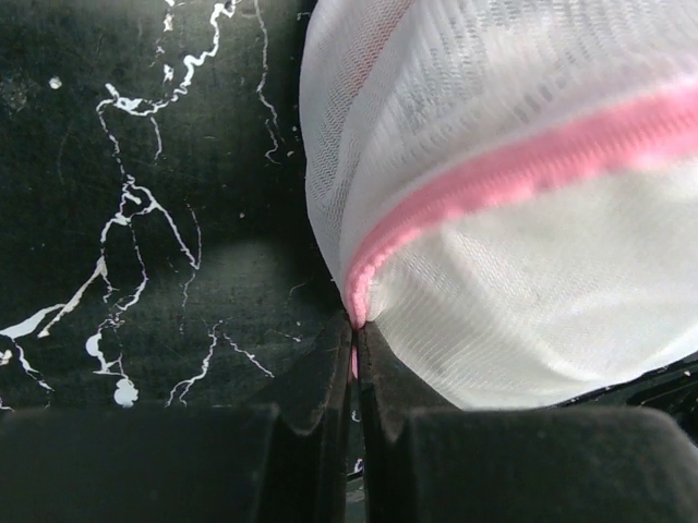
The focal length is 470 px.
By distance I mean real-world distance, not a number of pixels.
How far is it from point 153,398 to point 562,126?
18.3 centimetres

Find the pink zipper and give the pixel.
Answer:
(562, 147)

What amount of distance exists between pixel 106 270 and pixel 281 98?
0.09 meters

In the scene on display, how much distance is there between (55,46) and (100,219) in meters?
0.05

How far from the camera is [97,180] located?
154 mm

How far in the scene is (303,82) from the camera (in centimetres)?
14.7

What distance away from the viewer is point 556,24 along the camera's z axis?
3.64 inches

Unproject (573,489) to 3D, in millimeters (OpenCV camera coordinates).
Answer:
(14, 15, 30)

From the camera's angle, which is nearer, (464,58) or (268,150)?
(464,58)

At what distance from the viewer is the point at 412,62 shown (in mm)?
105

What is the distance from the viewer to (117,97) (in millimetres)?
147

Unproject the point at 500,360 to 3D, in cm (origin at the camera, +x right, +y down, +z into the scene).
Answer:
(4.4, 2.8, 13.4)

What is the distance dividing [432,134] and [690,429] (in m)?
0.46

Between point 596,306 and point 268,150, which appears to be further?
point 268,150

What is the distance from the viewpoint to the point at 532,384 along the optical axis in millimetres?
141

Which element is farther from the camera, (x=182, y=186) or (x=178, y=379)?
(x=178, y=379)

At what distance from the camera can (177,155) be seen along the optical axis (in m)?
0.16

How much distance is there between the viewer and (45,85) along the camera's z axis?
13.8 centimetres
